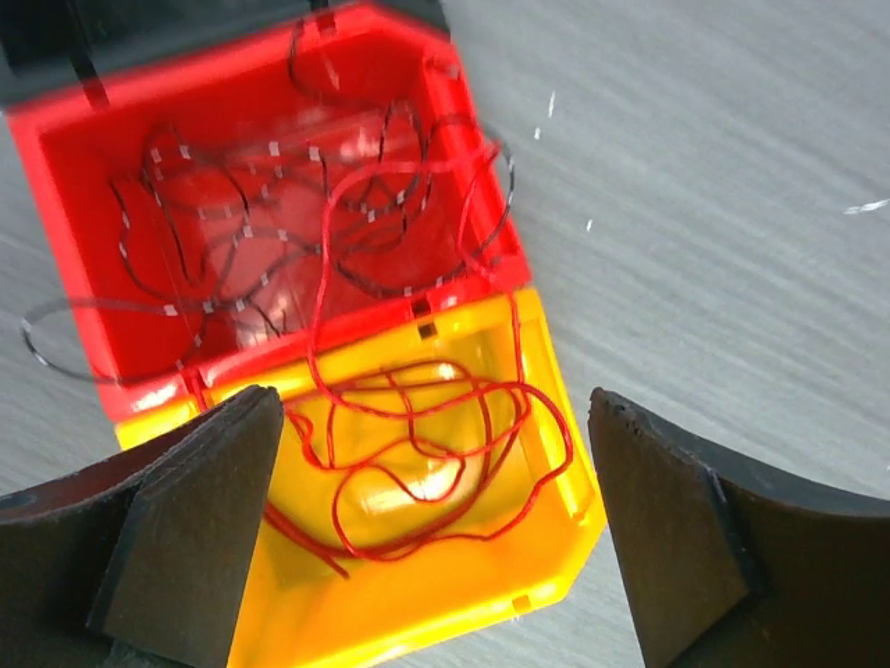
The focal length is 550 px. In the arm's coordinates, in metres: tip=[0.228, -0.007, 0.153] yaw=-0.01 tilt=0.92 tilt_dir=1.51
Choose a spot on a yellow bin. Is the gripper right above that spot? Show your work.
Yellow bin: pixel (313, 618)
Going straight down, the gripper lands at: (419, 383)
Gap right in the image ~ -0.047 m
Gap up in the image ~ -0.101 m
Image right, in the arm's axes = (cos(yaw), sin(yaw)) = (cos(-0.01), sin(-0.01)) = (1.000, -0.010)
Image up, in the arm's axes = (-sin(yaw), cos(yaw)) = (0.010, 1.000)
Move = gap right * image right + gap up * image up = -0.047 * (1.000, -0.010) + (-0.101) * (0.010, 1.000) = (-0.048, -0.101) m
Goal = tip + move = (0.228, -0.007) + (-0.048, -0.101) = (0.180, -0.108) m
Distance to move = sqrt((-0.048)**2 + (-0.101)**2) = 0.112 m
Lined up (within 0.02 m)? 0.112 >= 0.02, so no
